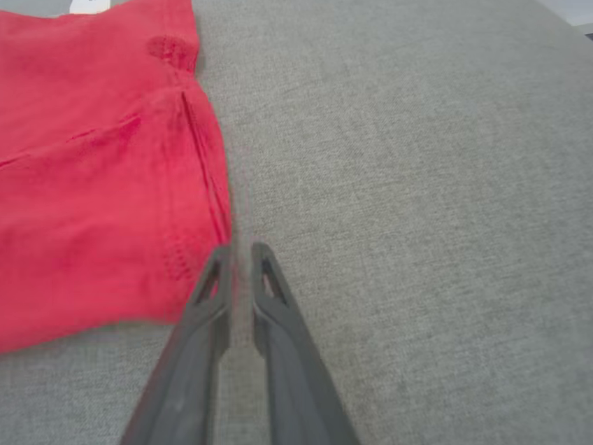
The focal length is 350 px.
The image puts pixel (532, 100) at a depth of 17 centimeters.
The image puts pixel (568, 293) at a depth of 12 centimeters.
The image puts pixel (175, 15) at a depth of 18 centimeters.
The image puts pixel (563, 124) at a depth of 16 centimeters.
